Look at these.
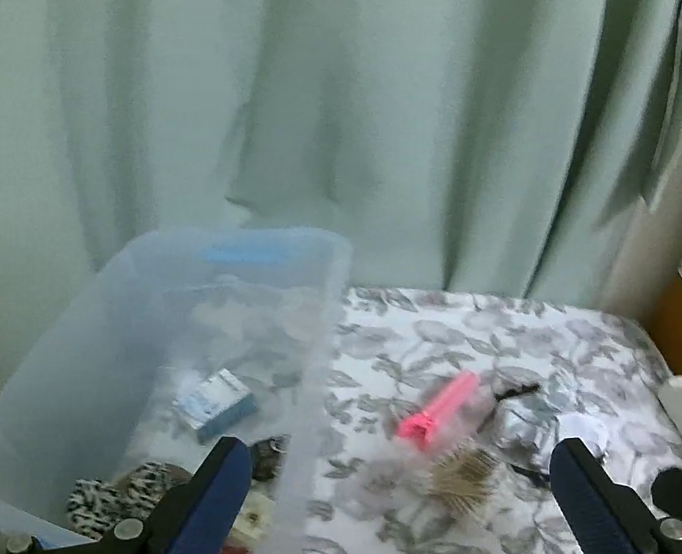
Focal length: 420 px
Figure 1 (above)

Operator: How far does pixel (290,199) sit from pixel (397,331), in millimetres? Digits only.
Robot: 213
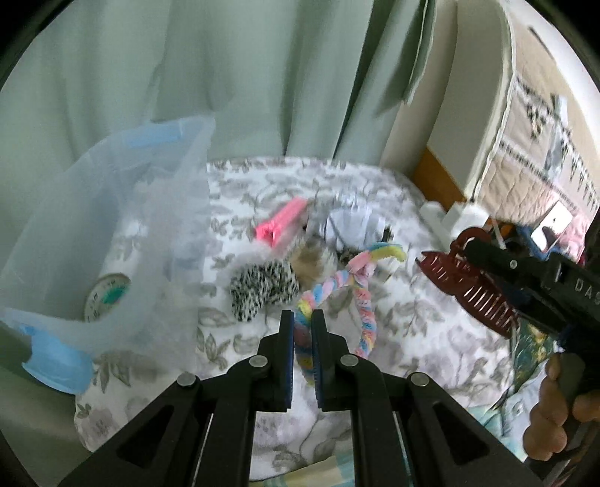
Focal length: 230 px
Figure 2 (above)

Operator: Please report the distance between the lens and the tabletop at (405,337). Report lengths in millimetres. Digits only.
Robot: 258
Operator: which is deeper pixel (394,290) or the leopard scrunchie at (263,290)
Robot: pixel (394,290)
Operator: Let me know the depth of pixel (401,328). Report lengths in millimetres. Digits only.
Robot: 266
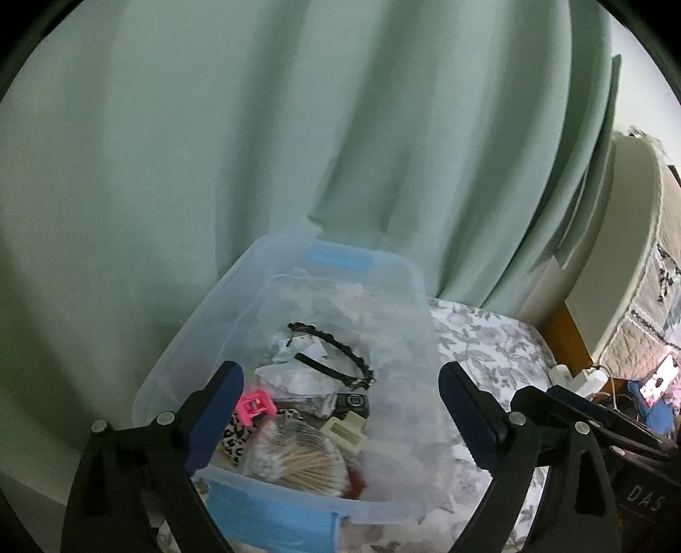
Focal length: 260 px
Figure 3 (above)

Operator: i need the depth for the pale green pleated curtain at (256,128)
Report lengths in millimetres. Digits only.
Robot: 318
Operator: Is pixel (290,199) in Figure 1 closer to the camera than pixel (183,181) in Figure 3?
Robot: no
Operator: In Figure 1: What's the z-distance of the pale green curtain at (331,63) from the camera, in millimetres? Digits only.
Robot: 398
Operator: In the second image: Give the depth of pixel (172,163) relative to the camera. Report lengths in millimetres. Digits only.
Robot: 297
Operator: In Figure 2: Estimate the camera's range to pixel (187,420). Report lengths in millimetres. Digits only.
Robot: 48
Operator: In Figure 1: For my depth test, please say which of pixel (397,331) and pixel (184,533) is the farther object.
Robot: pixel (397,331)
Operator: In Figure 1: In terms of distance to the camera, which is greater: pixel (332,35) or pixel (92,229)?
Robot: pixel (92,229)
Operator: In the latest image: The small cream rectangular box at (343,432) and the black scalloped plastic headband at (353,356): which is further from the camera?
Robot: black scalloped plastic headband
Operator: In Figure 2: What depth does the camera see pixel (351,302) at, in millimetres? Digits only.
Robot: 286
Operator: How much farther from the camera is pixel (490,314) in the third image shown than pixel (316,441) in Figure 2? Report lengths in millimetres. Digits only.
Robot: 372
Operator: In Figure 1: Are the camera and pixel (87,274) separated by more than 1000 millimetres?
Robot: no
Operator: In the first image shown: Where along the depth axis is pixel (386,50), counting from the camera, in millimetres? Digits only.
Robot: 386
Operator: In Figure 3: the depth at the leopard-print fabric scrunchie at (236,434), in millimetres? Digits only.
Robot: 184
